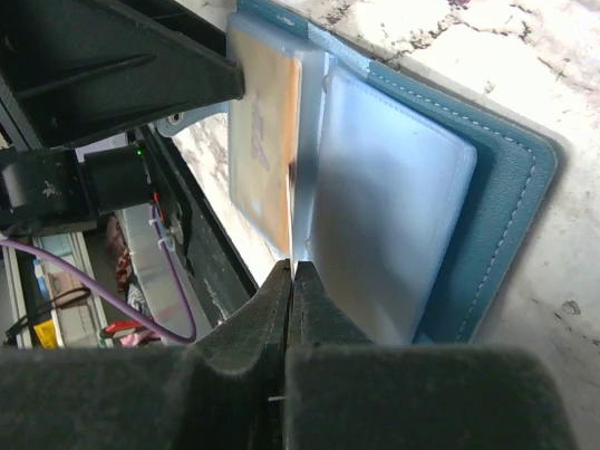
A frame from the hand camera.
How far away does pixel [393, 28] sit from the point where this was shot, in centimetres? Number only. 12.1
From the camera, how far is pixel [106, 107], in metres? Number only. 0.175
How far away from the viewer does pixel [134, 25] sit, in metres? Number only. 0.158
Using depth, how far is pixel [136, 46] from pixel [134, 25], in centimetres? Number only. 0.8
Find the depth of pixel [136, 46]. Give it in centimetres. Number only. 16.3
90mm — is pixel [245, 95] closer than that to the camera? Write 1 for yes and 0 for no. 0
